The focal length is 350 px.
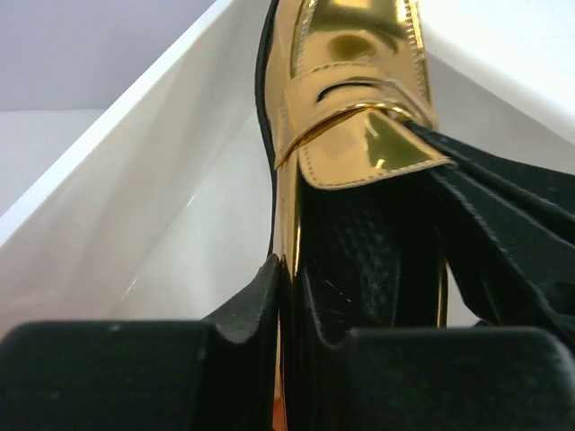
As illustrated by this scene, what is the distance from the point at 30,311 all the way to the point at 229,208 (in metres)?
0.181

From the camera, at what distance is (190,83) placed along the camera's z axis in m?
0.209

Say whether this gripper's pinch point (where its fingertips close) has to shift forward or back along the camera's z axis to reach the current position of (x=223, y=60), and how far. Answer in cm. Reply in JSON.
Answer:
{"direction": "forward", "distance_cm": 8.8}

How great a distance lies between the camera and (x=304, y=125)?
130 mm

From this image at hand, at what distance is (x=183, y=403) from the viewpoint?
1.39 inches

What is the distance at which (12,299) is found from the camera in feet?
0.502

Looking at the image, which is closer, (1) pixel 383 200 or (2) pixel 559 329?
(2) pixel 559 329

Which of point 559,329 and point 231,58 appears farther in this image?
point 231,58

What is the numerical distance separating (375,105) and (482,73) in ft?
0.448

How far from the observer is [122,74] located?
60.0 centimetres

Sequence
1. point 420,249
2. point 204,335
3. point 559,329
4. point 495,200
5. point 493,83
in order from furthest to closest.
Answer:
point 493,83 > point 420,249 > point 495,200 > point 559,329 > point 204,335

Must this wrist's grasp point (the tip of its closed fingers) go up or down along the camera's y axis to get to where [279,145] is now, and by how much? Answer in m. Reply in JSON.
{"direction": "up", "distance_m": 0.047}

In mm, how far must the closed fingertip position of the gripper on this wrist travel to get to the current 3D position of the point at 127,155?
104

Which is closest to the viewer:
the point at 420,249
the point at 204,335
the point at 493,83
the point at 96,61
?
the point at 204,335

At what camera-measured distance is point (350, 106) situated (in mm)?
125

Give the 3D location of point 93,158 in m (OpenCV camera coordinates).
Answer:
(-0.088, -0.026, 0.155)

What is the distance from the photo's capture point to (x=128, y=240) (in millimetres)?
244

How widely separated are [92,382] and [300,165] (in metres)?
0.103

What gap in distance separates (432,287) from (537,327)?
5.1 centimetres

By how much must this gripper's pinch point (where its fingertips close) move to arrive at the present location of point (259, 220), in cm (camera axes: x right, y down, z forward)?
(-3.0, -1.5, 18.4)

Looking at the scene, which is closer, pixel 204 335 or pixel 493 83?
pixel 204 335

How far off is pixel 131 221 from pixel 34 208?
0.099 metres

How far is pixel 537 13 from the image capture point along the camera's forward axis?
253mm

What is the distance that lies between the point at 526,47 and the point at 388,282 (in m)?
0.201

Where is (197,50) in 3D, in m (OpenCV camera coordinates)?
(-0.053, -0.093, 0.196)

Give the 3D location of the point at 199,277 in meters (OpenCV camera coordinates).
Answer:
(-0.079, 0.052, 0.298)

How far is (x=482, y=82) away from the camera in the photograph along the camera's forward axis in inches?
8.68
